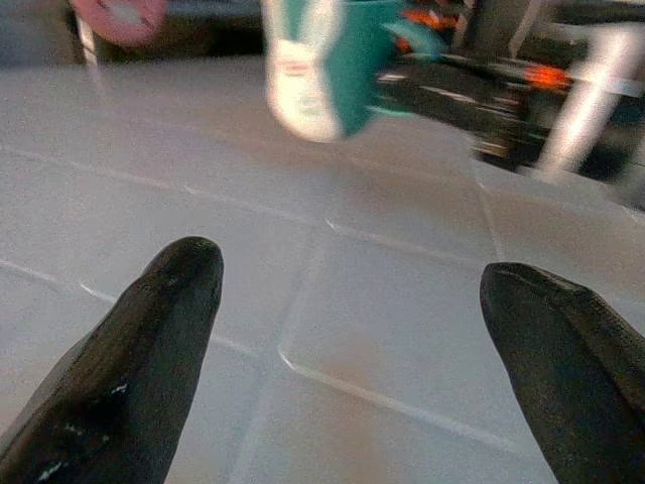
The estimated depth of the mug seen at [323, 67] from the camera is 216 mm.
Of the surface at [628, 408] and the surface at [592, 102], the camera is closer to the surface at [628, 408].
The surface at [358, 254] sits 241 mm from the camera.
